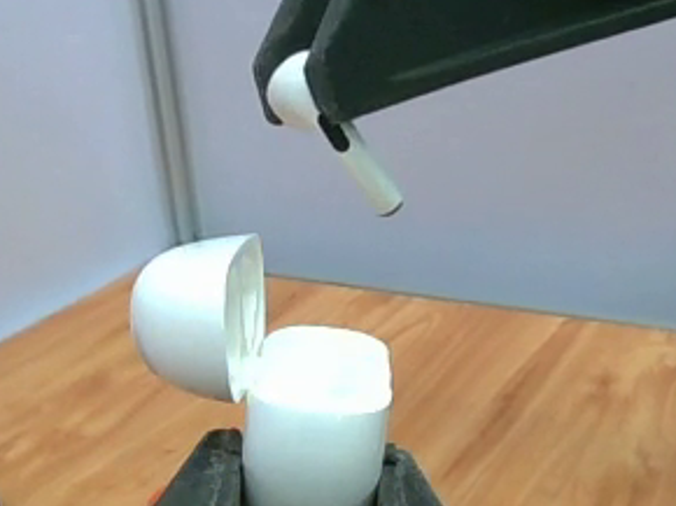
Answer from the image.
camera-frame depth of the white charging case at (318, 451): 12 centimetres
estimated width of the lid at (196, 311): 2 centimetres
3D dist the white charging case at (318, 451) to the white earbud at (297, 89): 7 centimetres
